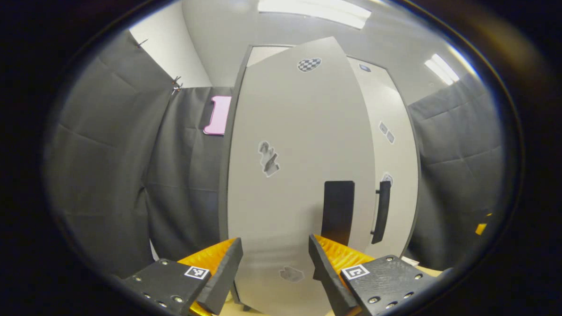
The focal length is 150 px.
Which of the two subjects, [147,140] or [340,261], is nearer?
[340,261]

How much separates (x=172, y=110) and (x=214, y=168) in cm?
58.7

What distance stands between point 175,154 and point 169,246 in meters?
0.64

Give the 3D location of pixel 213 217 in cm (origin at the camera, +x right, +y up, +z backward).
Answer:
(-35.5, -35.3, -68.2)

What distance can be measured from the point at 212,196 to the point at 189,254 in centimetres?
46.0

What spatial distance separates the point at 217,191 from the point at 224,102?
2.161 ft

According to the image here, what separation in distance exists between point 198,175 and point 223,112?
0.47 meters

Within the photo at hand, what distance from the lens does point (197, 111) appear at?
84.9 cm

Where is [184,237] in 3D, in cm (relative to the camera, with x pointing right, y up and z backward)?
(-53.8, -50.4, -60.6)

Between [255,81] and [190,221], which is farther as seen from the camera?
[190,221]

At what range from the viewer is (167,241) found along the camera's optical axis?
0.55 metres

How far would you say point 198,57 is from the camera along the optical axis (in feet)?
5.40

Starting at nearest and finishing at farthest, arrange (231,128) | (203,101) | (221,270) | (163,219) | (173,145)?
(221,270) < (231,128) < (163,219) < (173,145) < (203,101)

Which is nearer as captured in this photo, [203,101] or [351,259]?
[351,259]

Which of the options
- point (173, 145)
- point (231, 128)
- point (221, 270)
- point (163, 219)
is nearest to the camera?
point (221, 270)

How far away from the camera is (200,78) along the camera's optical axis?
1900 mm

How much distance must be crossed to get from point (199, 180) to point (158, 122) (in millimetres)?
549

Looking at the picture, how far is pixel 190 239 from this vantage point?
2.013 feet

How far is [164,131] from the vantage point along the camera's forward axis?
0.74m

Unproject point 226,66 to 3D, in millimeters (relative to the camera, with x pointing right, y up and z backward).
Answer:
(-929, 1808, -2039)

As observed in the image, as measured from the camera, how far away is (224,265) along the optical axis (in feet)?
0.25

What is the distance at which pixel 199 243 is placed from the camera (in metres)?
0.62

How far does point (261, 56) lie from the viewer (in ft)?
1.22
